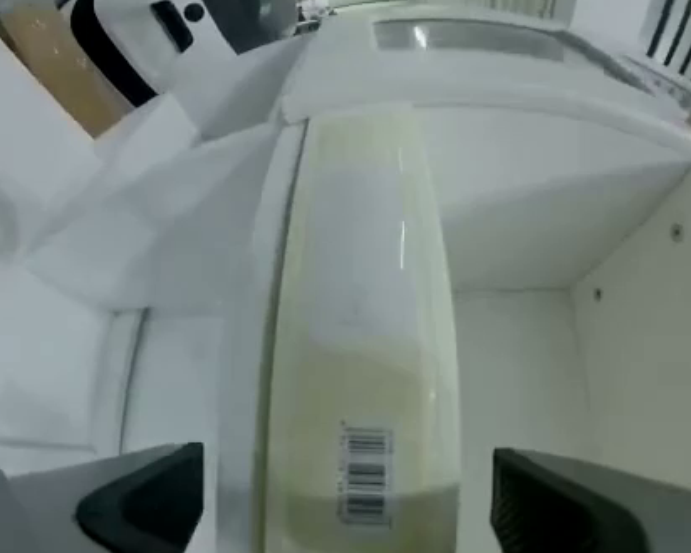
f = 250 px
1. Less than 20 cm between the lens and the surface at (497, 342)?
No
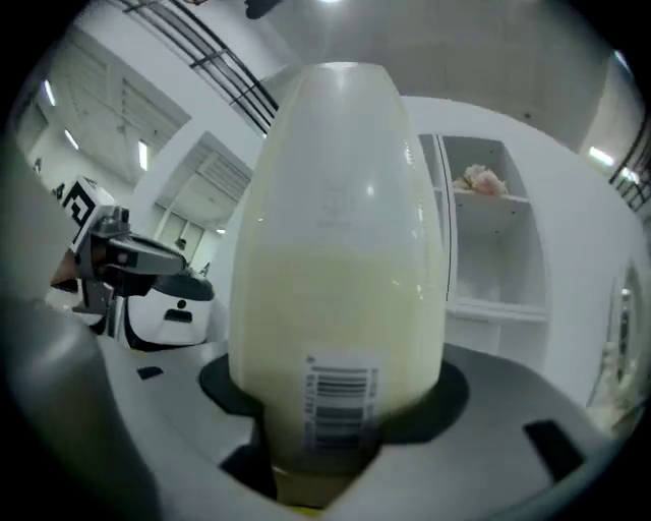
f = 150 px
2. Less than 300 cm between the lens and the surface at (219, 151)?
Yes
